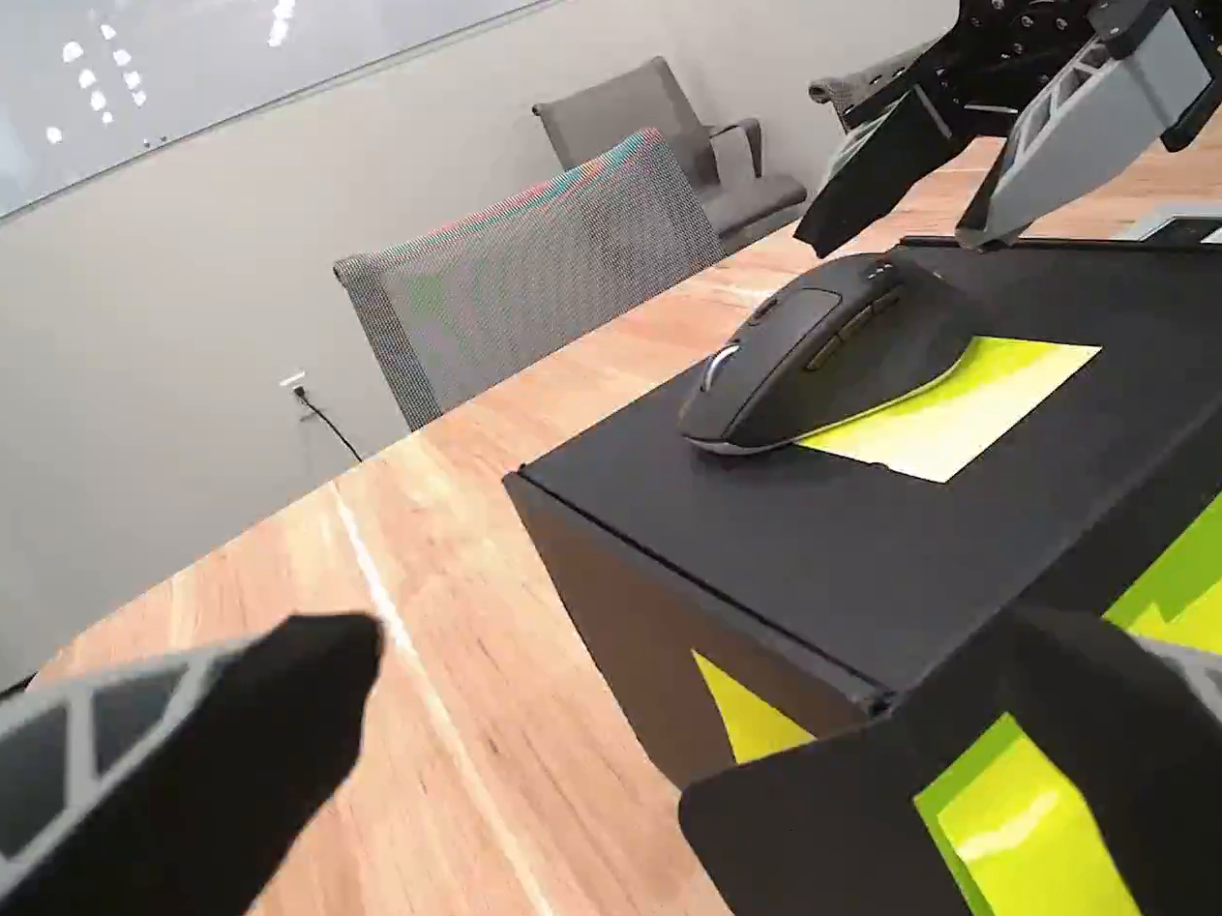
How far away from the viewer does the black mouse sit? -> About 30.4 cm.
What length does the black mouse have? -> About 10.1 cm.
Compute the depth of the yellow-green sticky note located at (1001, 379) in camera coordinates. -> About 28.6 cm.
